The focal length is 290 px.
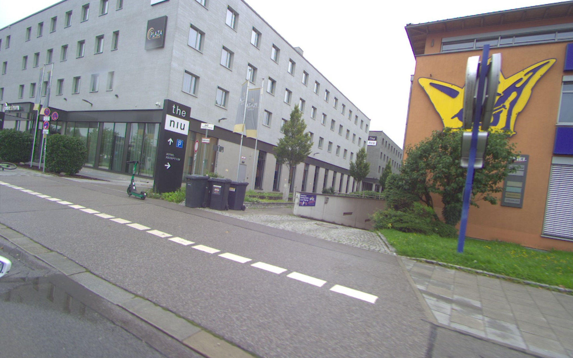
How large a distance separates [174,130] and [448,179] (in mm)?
10521

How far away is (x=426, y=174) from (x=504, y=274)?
6.28 meters

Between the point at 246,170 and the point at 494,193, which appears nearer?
the point at 494,193

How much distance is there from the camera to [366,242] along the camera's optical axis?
24.5 ft

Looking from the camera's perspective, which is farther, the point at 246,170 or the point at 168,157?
the point at 246,170

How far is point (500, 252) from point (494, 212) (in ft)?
18.7

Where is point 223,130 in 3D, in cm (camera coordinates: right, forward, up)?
(-535, 2431, 447)

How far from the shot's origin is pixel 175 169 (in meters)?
11.8

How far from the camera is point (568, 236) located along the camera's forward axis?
1117cm

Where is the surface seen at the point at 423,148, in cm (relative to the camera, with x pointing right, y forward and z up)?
(523, 1138, 143)

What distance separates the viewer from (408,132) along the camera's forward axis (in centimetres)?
1430

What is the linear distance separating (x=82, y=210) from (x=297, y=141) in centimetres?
1444

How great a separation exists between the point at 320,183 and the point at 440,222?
3005 centimetres

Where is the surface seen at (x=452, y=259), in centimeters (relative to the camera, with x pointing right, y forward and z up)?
(341, 608, -144)

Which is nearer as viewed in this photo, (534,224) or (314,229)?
(314,229)

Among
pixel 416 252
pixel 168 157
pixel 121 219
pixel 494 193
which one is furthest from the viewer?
pixel 494 193

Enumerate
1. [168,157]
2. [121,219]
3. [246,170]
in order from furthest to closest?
[246,170], [168,157], [121,219]

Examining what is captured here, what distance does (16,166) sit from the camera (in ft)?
57.7

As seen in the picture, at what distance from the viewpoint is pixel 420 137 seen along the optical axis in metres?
14.0

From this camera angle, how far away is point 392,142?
248 feet

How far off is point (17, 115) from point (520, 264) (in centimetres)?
3897

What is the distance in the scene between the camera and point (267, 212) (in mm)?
11391

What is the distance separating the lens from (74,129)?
2613cm
